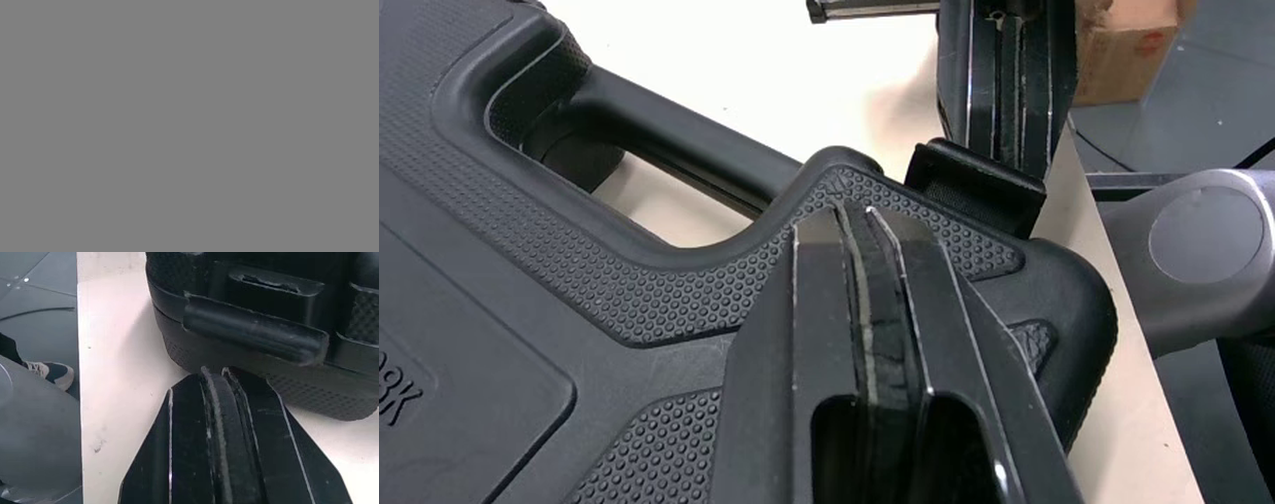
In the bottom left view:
Can the hand, opened 4.1 cm, get around the latch located at (260, 324)?
A) Yes
B) No
Answer:
A
How long is the latch located at (260, 324) in actual size?
A) 3.3 cm
B) 6.8 cm
C) 14.3 cm
Answer:
A
